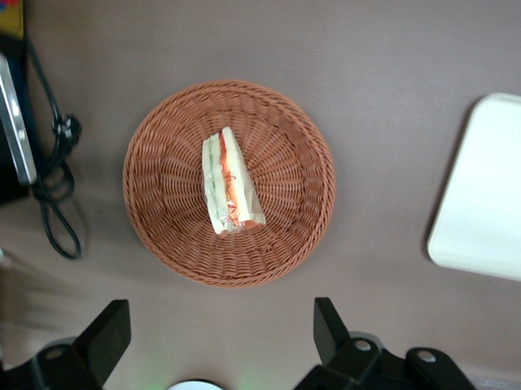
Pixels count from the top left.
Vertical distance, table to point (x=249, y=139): 1.9 cm
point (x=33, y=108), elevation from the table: 0.0 cm
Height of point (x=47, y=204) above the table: 1.8 cm
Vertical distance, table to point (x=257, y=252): 1.9 cm
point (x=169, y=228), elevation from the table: 2.2 cm
